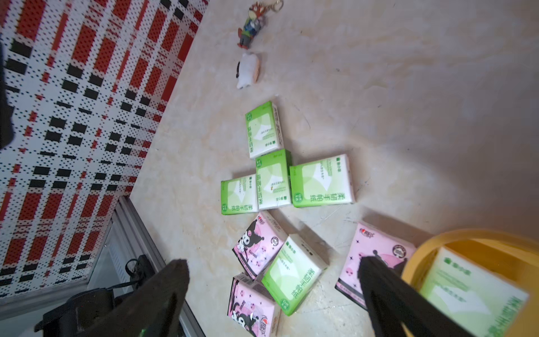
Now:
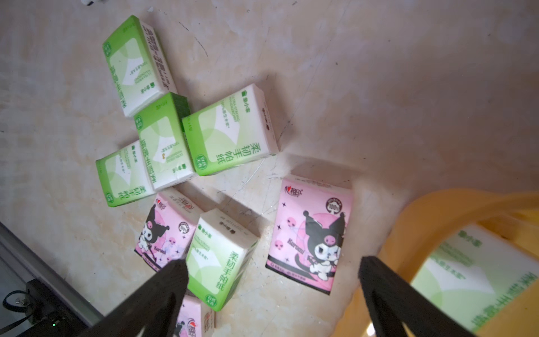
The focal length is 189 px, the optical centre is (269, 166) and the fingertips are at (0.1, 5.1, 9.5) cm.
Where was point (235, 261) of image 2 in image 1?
[311, 276]
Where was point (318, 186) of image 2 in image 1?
[387, 234]
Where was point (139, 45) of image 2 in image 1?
[270, 118]
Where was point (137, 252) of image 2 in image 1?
[234, 251]
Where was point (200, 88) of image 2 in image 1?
[300, 147]
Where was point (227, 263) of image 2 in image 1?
[304, 276]
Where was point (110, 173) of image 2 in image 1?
[230, 191]
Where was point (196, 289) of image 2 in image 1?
[275, 291]
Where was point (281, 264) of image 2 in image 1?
[349, 288]
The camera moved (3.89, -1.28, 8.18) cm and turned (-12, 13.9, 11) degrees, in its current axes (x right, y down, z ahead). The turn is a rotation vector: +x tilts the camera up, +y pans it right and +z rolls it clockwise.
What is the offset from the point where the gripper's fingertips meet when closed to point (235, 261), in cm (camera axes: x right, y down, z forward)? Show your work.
Match in image 1: (311, 276)
Lens distortion: small
Corrected for the turn = (311, 276) rotated by (12, -13.9, -11) degrees = (277, 221)
Parallax in x = 277 - 235 = 42 px
Pixels from centre = 277 - 269 = 8 px
Depth = (focal length * move right - pixels from centre * move ahead) / parallax = (189 * 3.89 - 8 * 8.18) / 42 = (735.21 - 65.44) / 42 = 669.77 / 42 = 15.9 cm
Right of the camera: about -2.9 cm
Down from the camera: about 7.5 cm
From the fingertips = (right, down, depth) - fingertips = (-2.9, 7.5, 15.9) - (0.1, 5.1, 9.5) = (-3.0, 2.4, 6.4) cm
Between the fingers? no
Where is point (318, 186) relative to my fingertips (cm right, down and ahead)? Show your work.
Match in image 1: (387, 234)
Lens distortion: small, but non-square pixels can throw off triangulation
Estimated depth: about 14.1 cm
Right of the camera = (x - centre x) * depth / focal length = (318 - 269) * 14.1 / 189 = 3.7 cm
Down from the camera = (y - centre y) * depth / focal length = (186 - 166) * 14.1 / 189 = 1.5 cm
From the fingertips = (right, down, depth) - fingertips = (3.7, 1.5, 14.1) - (0.1, 5.1, 9.5) = (3.6, -3.6, 4.6) cm
Between the fingers? no
